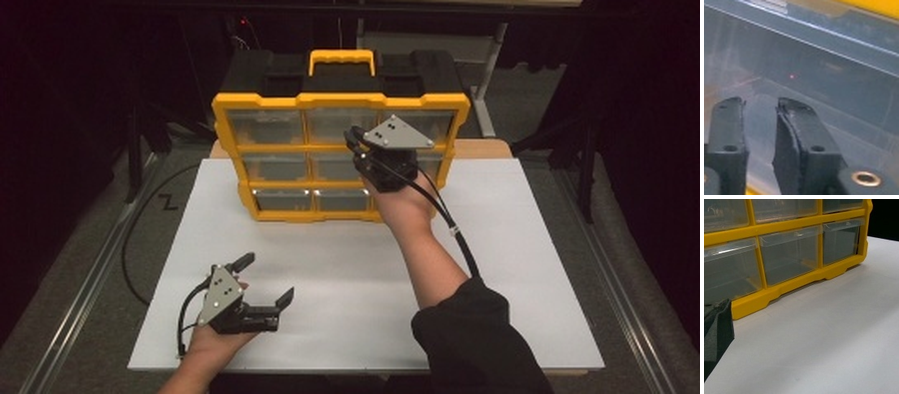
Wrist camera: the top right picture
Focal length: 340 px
Prompt: Of the two, the spot at x=800, y=191 and the spot at x=805, y=14, which is closest to the camera? Answer in JSON.
Response: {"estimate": "spot at x=800, y=191"}

Prompt: What depth does the camera see the spot at x=766, y=6 at (millimeters)? No need to be exact. Answer in JSON.
Response: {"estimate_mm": 111}

Prompt: How far does the camera sit from the spot at x=865, y=71 (millimeters)? No need to be exact. Answer in JSON.
Response: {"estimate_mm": 115}

Prompt: The spot at x=805, y=14 is how far from the spot at x=724, y=73 (millimeters)? No need to be exact. Answer in JSON.
Response: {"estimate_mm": 38}

Prompt: How far is the spot at x=803, y=14 from where the picture was taken (millimeters)? No need to be exact. Answer in JSON.
Response: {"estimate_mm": 107}

